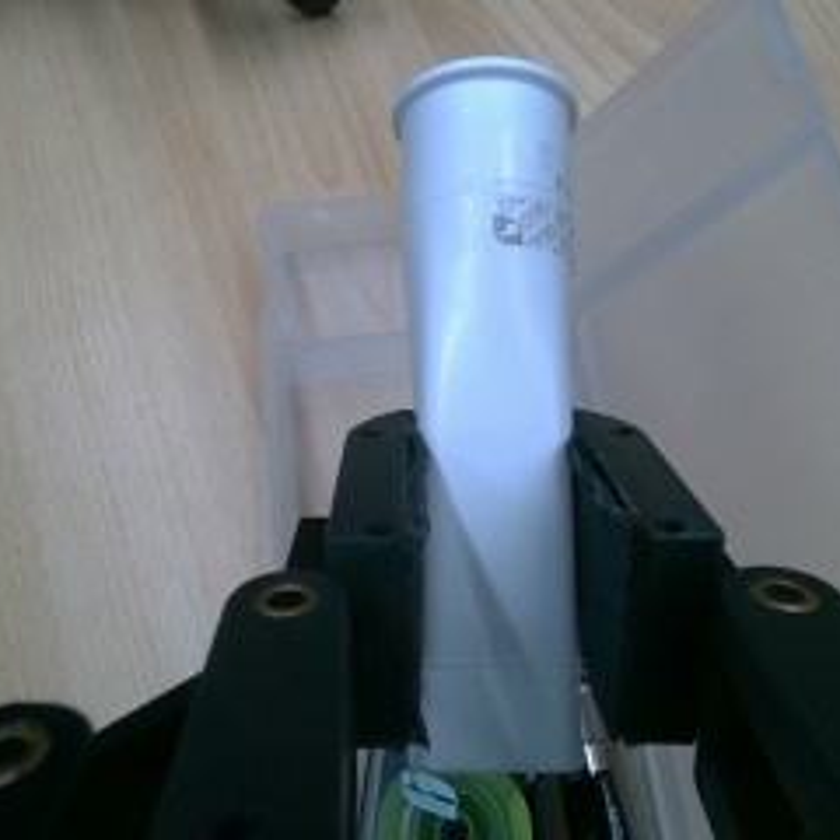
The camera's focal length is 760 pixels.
Input: The white plastic tube less wide than 8.7 millimetres? Return a boolean.
Output: false
Input: How far away does the white plastic tube sit from the point where this was shot?
Output: Roughly 95 millimetres.
Input: The white plastic tube: how long?
Output: Estimated 88 millimetres.
